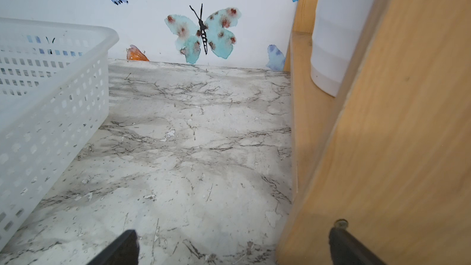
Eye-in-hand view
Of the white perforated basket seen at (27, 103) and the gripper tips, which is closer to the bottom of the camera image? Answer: the gripper tips
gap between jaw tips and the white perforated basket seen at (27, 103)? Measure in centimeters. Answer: 16.0
